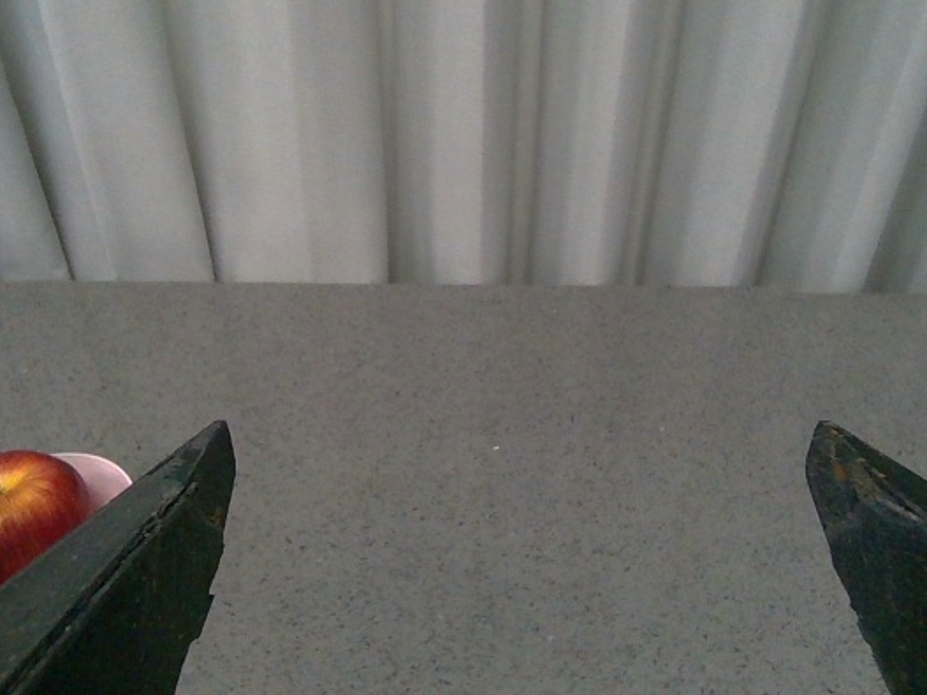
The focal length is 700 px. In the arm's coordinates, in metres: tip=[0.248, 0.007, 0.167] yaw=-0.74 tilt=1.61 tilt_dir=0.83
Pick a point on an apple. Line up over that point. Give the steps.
Apple: at (4, 509)
Going straight down, the gripper lands: below the image
Offset right in the image: about -0.236 m
Offset up in the image: about 0.177 m
Image right, in the arm's axes = (cos(yaw), sin(yaw)) = (cos(-0.74), sin(-0.74)) = (0.738, -0.674)
Image up, in the arm's axes = (-sin(yaw), cos(yaw)) = (0.674, 0.738)
Move = offset right * image right + offset up * image up = -0.236 * (0.738, -0.674) + 0.177 * (0.674, 0.738) = (-0.055, 0.290) m
Goal = tip + move = (0.248, 0.007) + (-0.055, 0.290) = (0.193, 0.297) m
Distance to move = sqrt((-0.055)^2 + 0.290^2) = 0.295 m
Already lined up (within 0.02 m)? 0.295 >= 0.02, so no
